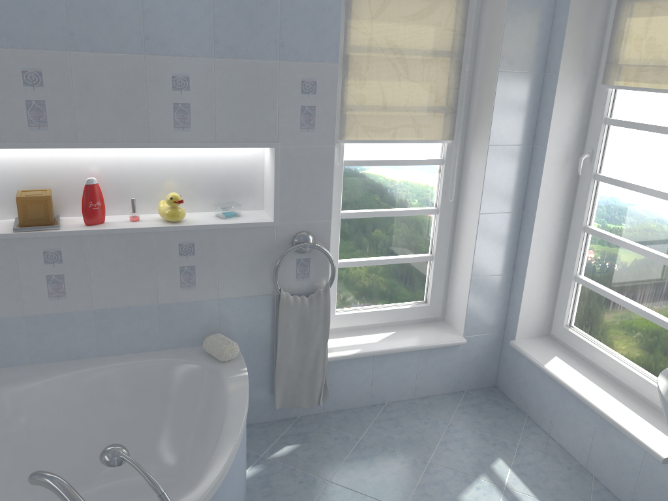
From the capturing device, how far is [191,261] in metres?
2.43

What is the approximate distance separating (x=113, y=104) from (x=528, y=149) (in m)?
1.87

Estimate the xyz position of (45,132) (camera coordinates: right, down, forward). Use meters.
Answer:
(-1.05, -0.43, 2.10)

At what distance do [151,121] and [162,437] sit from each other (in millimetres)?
1289

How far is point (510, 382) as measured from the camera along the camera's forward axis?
10.1 feet

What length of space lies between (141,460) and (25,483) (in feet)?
1.38

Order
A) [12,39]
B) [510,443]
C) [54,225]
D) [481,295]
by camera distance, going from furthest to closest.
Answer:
[481,295], [510,443], [54,225], [12,39]

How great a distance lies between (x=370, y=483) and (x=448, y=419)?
25.3 inches

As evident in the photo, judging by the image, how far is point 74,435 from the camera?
2280mm

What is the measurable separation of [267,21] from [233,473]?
5.46ft

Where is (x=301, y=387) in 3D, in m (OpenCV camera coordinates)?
(-0.15, 0.64, 2.72)

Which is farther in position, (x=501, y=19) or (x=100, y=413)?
(x=501, y=19)

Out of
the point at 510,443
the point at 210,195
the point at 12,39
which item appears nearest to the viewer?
the point at 12,39

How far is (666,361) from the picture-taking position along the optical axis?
2399 millimetres

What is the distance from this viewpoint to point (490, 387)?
320 cm

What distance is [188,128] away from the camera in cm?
226

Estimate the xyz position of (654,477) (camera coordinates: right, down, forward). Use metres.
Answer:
(1.24, 0.88, 2.23)

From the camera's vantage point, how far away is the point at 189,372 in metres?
2.44

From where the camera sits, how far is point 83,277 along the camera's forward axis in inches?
90.9

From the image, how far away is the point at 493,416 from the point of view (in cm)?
294

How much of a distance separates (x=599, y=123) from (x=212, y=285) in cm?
189

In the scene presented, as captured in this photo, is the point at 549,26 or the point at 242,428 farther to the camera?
the point at 549,26
